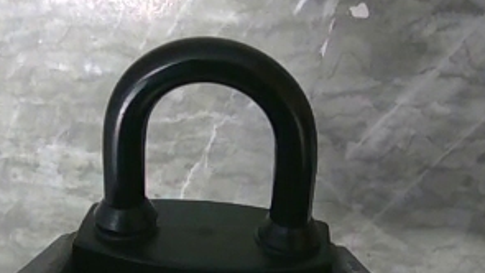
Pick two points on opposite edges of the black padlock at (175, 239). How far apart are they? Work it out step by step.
Actual size ≈ 5.3 cm
Edges: (74, 239), (329, 239)
Apparent size = 329 − 74 = 255 px
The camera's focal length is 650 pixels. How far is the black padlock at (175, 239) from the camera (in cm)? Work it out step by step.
Distance = focal length × actual size ÷ apparent size = 650 × 5.3 ÷ 255 = 13.5 cm
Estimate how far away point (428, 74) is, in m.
0.239
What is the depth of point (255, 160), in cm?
26.8
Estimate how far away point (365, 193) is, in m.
0.269
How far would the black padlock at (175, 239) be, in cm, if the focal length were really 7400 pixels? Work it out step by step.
Distance = focal length × actual size ÷ apparent size = 7400 × 5.3 ÷ 255 = 153.8 cm
